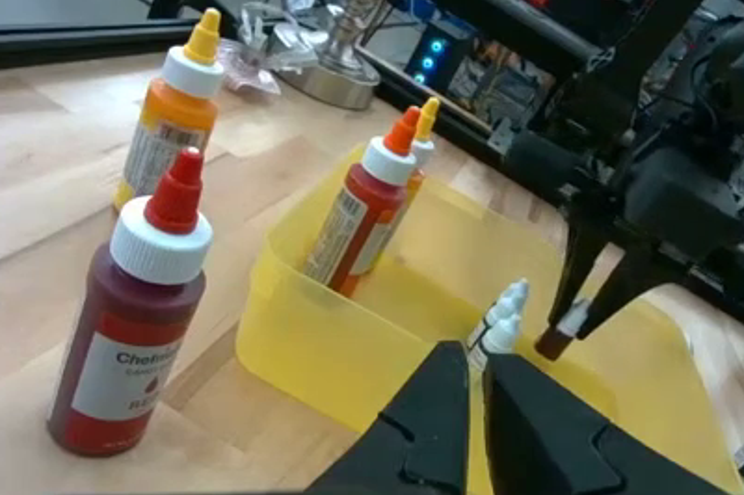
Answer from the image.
Estimate how far from the lens the red-orange bottle at <369, 203> is. Measure in millimetres. -> 338 mm
Can you estimate how wide the dark red bottle at <140, 306> actually is? Measure in millimetres. -> 33 mm
Seen from the camera, which is farther off, the dark red bottle at <140, 306> or the orange bottle at <177, 110>? -> The orange bottle
